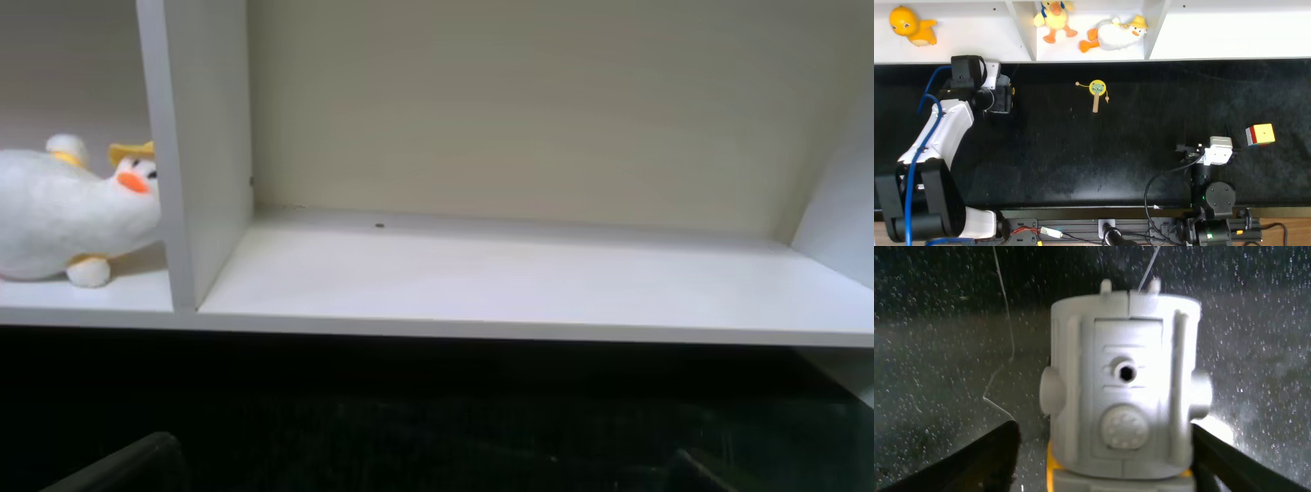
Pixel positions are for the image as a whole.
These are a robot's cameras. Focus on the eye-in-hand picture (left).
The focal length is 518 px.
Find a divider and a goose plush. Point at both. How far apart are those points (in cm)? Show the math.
Divider: at (198, 158), depth ≈ 30.8 cm
Goose plush: at (47, 223), depth ≈ 28.7 cm
Offset across the image ≈ 8.7 cm
Depth offset = 30.8 - 28.7 = 2.1 cm
Total distance = √(offset across the image² + depth offset²) = √(8.7² + 2.1²) = 8.9 cm
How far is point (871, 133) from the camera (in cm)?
45.0
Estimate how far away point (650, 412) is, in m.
0.406
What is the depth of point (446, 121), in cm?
45.9
